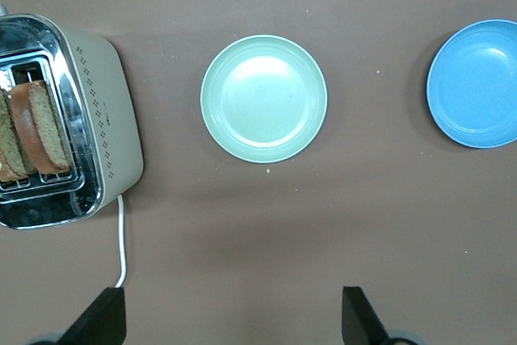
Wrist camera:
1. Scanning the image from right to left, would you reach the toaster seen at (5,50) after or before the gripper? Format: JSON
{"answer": "after"}
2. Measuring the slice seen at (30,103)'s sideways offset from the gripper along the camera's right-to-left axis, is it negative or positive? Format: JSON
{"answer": "positive"}
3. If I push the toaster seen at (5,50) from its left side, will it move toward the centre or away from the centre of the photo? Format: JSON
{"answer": "toward the centre"}
